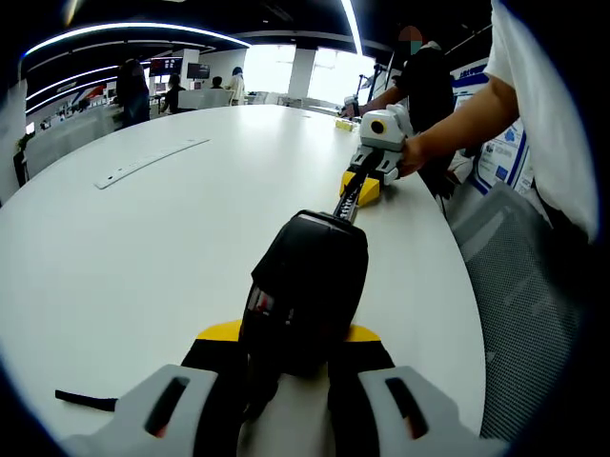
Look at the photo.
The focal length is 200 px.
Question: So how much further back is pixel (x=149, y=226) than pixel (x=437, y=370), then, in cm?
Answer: about 6.7 cm

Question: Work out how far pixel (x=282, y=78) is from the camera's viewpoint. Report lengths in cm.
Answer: about 440.4 cm

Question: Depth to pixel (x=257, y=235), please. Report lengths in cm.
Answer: about 19.6 cm

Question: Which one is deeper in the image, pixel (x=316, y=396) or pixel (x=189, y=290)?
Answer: pixel (x=189, y=290)

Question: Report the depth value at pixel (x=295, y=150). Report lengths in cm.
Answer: about 44.5 cm

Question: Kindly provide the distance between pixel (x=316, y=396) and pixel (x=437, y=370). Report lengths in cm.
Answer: about 10.8 cm

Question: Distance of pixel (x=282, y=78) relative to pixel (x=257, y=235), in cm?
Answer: about 602.9 cm

